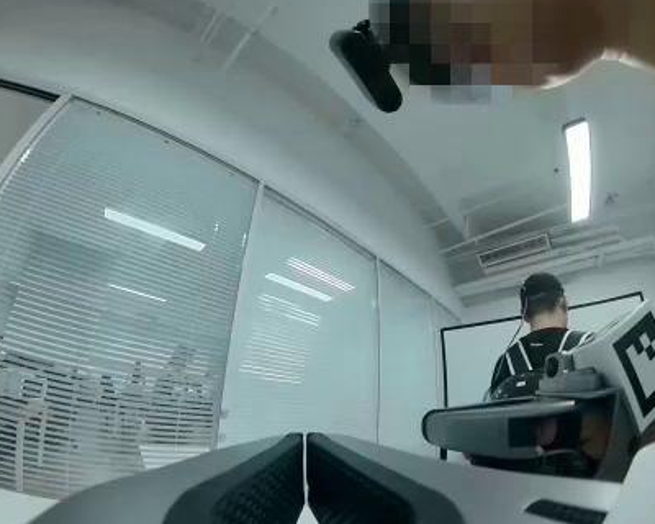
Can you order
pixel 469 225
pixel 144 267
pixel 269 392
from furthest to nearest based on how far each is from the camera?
pixel 469 225
pixel 269 392
pixel 144 267

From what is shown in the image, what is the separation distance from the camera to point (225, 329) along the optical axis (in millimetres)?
941

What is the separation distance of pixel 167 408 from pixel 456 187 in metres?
2.993

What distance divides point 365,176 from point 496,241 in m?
2.193

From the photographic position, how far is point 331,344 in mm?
1352

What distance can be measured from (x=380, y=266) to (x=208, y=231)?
137.8 cm

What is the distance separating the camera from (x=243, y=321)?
1.012 meters

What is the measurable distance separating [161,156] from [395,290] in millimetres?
1871

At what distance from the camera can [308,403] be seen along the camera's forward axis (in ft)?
3.612

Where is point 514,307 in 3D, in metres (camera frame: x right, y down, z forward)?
(2.660, 0.512, 3.054)

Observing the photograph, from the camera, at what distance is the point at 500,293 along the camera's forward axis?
10.771 feet

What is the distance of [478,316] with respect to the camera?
10.894 ft

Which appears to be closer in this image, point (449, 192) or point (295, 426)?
point (295, 426)

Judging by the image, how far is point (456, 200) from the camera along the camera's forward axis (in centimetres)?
269.0

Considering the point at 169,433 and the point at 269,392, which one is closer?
the point at 169,433

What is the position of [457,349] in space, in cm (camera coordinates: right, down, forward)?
(80.5, 50.1, 136.0)

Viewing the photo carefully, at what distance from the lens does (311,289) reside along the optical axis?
1.381 meters

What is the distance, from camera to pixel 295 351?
1155mm

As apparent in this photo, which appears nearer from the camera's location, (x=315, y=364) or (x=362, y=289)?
(x=315, y=364)

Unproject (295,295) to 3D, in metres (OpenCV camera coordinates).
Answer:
(-0.166, 0.173, 1.278)

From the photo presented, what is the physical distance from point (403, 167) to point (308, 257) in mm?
1707

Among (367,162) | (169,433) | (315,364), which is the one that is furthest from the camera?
(367,162)

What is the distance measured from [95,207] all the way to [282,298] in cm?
90.5
